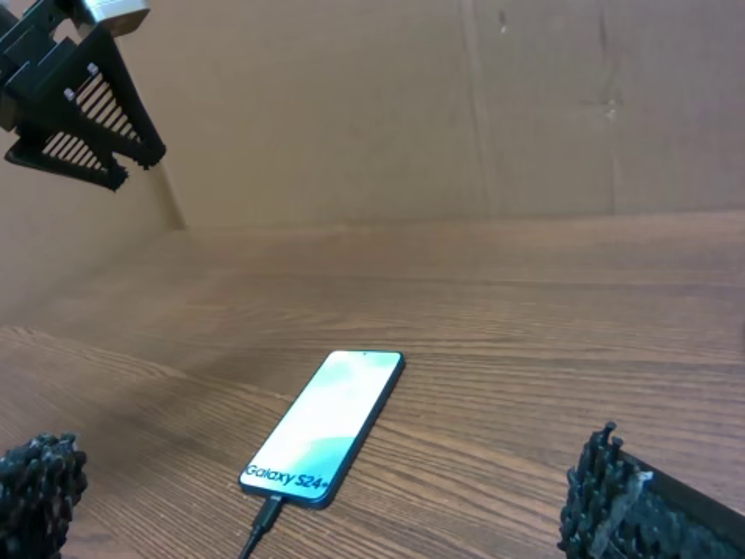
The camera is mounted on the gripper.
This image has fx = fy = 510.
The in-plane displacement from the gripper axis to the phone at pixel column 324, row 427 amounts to 0.7 cm left and 18.9 cm down.
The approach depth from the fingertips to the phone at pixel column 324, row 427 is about 23.0 cm.
